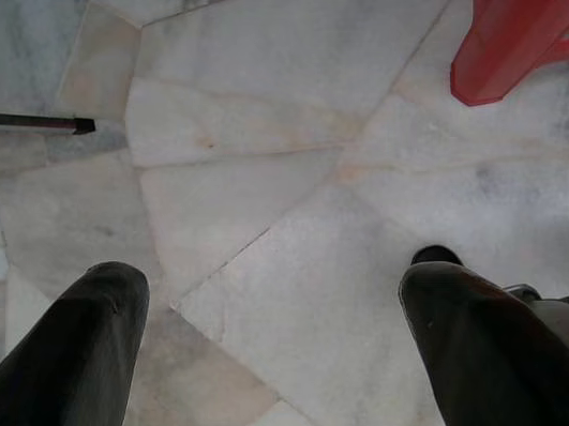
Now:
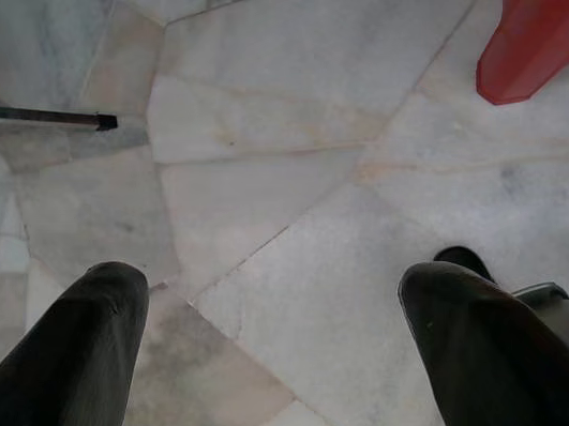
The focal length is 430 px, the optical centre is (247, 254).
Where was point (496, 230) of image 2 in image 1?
[472, 229]
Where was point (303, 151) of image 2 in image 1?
[283, 153]
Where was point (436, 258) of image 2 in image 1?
[416, 257]
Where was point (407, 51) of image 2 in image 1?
[383, 53]
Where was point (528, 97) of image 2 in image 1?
[500, 99]
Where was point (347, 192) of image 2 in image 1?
[327, 193]
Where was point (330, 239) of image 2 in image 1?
[311, 240]
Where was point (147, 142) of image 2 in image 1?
[126, 146]
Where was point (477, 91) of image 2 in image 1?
[451, 93]
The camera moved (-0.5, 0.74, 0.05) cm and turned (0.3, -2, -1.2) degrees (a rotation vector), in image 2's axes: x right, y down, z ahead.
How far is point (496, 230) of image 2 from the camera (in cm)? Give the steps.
In image 1: (472, 229)
Lens distortion: small
Corrected for the turn = (472, 229) rotated by (-0.3, 2, 1.2) degrees = (492, 236)
Parallax in y = 236 - 230 = 6 px, too small to triangulate
Depth: about 58.0 cm
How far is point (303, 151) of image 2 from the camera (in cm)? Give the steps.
In image 1: (283, 153)
Lens distortion: small
Corrected for the turn = (283, 153) rotated by (-0.3, 2, 1.2) degrees = (300, 156)
Parallax in y = 156 - 151 = 5 px, too small to triangulate
Depth: about 65.1 cm
